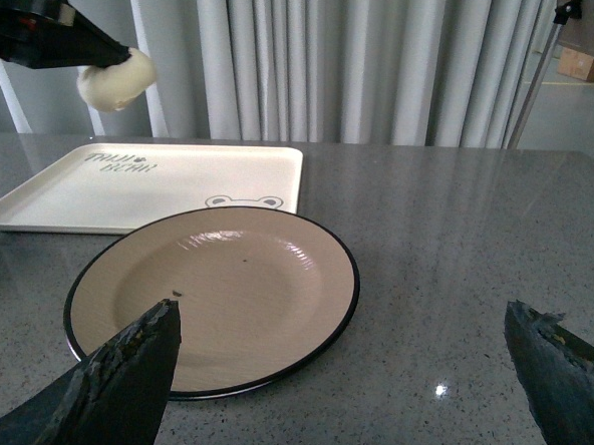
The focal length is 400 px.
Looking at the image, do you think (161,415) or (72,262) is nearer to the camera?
(161,415)

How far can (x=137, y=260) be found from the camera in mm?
348

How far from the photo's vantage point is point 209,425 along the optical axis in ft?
0.836

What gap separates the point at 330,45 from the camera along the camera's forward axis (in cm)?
65.1

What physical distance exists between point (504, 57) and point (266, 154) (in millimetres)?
411

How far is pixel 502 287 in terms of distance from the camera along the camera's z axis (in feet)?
1.238

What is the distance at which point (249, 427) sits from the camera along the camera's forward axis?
10.00 inches

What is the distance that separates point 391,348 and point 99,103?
0.334 metres

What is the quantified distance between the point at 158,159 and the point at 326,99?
0.301 metres

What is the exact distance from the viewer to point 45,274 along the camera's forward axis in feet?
1.278

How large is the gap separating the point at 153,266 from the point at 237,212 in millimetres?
97

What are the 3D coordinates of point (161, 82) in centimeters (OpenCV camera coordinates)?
(-23.2, -23.9, 68.0)

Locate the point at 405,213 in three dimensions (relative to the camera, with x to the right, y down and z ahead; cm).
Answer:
(13.7, -1.1, 50.2)

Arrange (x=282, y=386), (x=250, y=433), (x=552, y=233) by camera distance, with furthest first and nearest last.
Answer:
(x=552, y=233) → (x=282, y=386) → (x=250, y=433)

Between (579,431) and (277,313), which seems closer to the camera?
(579,431)

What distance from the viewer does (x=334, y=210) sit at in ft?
1.659

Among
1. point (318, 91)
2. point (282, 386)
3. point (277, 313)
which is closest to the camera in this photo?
point (282, 386)

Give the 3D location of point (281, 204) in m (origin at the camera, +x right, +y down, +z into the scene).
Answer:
(-0.020, -0.023, 0.517)

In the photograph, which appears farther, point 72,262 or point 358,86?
point 358,86

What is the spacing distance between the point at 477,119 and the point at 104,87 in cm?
59.1

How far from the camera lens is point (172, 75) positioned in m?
0.685

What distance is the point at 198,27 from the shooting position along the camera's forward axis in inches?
25.80

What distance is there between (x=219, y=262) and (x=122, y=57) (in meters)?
0.201
